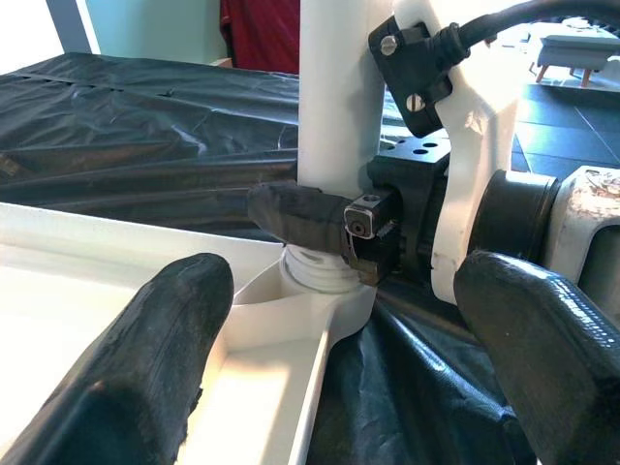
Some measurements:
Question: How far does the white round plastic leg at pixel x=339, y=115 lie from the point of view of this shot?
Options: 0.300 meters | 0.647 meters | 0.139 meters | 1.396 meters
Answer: 0.139 meters

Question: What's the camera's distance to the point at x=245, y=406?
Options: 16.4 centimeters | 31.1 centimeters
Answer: 16.4 centimeters

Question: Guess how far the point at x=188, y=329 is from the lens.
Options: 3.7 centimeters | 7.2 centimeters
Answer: 7.2 centimeters

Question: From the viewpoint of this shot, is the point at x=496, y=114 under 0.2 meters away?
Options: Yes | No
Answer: Yes

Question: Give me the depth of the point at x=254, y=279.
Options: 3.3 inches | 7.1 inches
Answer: 7.1 inches

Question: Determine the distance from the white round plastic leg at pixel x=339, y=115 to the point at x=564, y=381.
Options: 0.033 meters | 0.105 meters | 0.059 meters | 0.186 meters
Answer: 0.105 meters

